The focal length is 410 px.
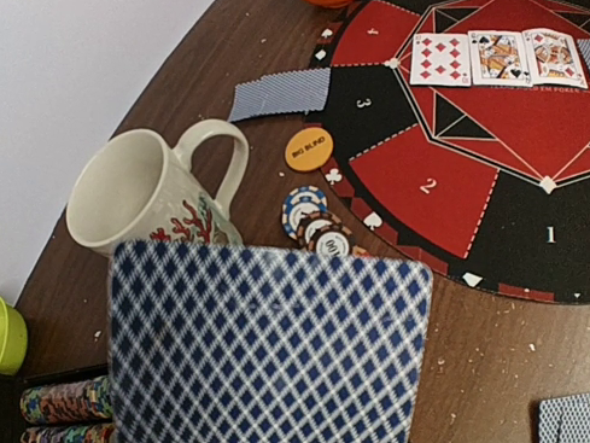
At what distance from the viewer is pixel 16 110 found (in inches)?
15.78

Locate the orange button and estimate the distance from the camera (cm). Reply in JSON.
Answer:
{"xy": [309, 149], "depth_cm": 38.6}

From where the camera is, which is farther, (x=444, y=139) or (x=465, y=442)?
(x=444, y=139)

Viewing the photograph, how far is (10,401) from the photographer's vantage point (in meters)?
0.323

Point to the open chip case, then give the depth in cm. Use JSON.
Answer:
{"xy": [65, 423], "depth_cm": 30.6}

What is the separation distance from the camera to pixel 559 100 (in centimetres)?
32.3

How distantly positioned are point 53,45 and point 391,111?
414 mm

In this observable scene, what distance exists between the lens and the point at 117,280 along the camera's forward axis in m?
0.061

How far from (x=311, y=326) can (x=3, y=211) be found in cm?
51.0

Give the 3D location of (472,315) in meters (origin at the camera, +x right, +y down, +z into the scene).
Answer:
(0.132, 0.068, 0.275)

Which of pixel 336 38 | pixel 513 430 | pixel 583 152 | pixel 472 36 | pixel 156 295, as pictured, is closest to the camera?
pixel 156 295

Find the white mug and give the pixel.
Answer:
[144, 193]

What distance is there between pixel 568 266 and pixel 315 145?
24.9 cm

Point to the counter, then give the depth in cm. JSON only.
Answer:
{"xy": [500, 344], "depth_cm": 25.9}

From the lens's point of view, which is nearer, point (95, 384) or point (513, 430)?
point (513, 430)

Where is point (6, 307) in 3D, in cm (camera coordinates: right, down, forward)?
(-33.1, 9.7, 37.7)

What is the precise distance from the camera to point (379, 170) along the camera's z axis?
354mm

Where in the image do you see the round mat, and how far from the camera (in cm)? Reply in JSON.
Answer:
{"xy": [439, 193], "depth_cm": 32.5}

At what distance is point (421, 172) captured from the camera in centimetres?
33.9

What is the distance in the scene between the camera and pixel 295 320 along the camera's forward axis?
6.3 cm

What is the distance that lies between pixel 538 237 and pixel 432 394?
146 mm

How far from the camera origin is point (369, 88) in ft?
1.311
